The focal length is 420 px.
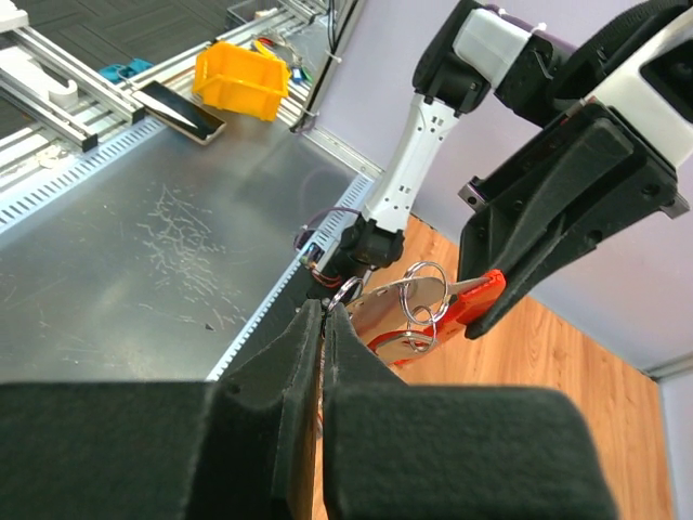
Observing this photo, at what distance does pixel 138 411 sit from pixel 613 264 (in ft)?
3.369

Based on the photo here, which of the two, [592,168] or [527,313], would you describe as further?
[527,313]

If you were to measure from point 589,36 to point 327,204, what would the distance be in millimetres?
514

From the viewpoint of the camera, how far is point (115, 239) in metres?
0.615

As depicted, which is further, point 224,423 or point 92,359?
point 92,359

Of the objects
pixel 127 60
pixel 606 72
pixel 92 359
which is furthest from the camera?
pixel 127 60

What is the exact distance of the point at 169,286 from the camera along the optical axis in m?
0.610

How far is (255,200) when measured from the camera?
2.513 feet

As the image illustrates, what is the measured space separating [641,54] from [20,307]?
0.651 m

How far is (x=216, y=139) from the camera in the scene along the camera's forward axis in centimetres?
80.6

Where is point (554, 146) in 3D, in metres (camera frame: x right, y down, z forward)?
(0.113, -0.059, 0.223)

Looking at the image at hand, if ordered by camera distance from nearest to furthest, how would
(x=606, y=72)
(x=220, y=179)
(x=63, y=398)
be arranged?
(x=63, y=398) → (x=606, y=72) → (x=220, y=179)

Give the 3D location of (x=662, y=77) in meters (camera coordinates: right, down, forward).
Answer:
(0.152, -0.086, 0.199)

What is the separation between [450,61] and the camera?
1.749 feet

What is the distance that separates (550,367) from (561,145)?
0.748 m

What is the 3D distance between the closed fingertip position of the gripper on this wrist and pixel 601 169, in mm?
158

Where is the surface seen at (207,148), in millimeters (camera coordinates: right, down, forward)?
(-254, -202, 785)

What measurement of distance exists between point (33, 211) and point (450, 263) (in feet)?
2.419

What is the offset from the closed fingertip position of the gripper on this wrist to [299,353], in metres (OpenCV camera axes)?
(-0.003, 0.002, -0.054)

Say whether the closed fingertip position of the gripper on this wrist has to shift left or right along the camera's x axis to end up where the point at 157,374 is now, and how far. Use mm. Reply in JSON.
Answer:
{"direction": "left", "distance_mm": 233}

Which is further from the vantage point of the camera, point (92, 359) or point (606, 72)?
point (92, 359)

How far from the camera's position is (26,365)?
0.488 m

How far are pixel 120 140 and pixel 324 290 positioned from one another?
0.434 m

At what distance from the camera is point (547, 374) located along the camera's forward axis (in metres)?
0.829

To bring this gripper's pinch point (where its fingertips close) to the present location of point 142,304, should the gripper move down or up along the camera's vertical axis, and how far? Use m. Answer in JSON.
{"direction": "down", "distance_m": 0.046}

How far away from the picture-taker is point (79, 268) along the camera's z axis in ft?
1.879

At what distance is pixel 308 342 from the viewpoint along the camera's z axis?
0.103 metres
